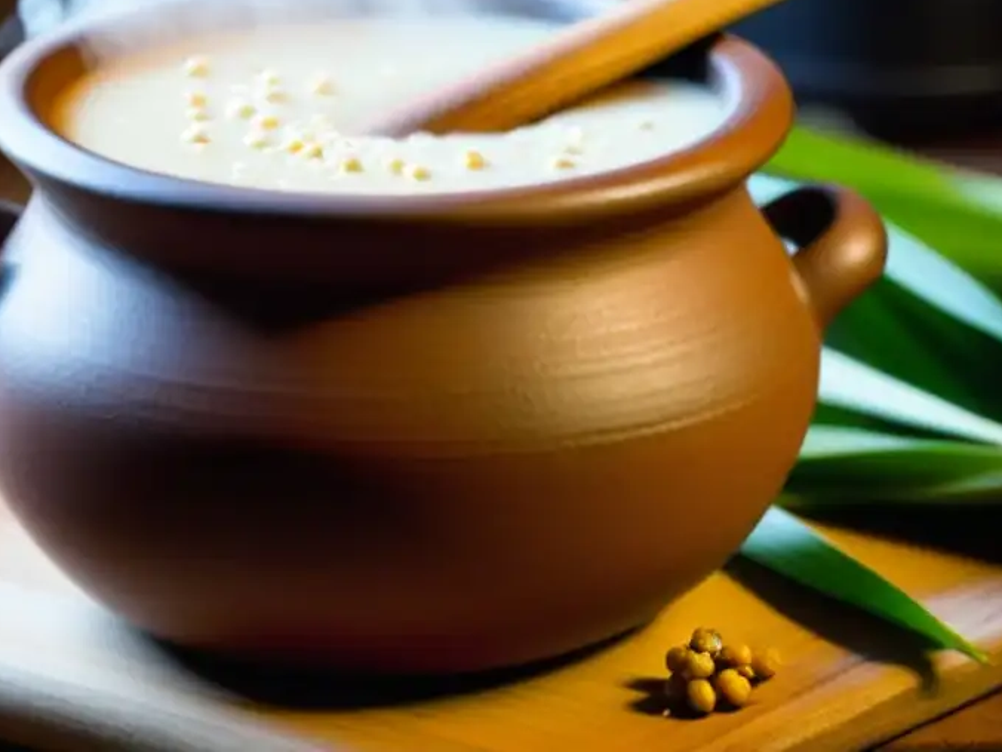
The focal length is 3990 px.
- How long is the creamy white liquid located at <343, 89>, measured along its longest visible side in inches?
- 6.8 inches
